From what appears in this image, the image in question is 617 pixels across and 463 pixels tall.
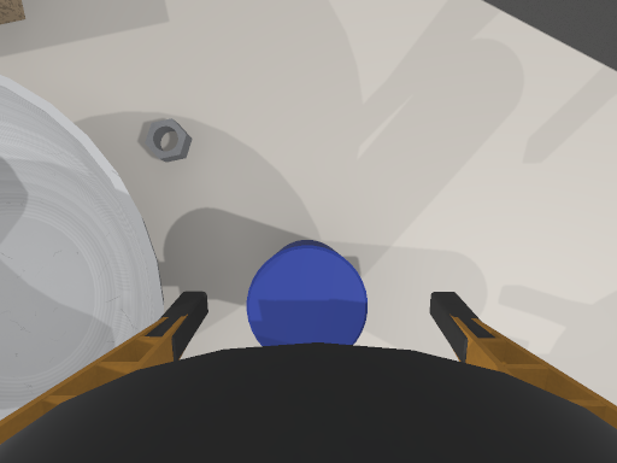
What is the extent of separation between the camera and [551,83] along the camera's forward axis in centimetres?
16.8

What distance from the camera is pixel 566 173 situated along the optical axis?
0.169 m

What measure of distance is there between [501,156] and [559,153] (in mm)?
27

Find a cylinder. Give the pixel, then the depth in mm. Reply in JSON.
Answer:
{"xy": [306, 297], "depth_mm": 110}

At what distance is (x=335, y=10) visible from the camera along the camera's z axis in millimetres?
168

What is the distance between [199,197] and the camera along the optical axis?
168 millimetres

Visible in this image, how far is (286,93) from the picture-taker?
168 mm

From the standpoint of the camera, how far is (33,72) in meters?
0.167

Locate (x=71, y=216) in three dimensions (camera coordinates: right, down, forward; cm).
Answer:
(-10.5, -0.7, 16.2)

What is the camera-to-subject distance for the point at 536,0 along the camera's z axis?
1.080 m

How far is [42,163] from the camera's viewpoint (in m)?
0.149

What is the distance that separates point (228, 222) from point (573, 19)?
1372mm

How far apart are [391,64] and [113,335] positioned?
0.569 ft

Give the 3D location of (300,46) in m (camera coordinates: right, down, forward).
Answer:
(-0.004, -0.085, 0.168)

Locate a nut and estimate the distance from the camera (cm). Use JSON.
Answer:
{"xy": [158, 135], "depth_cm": 16.3}
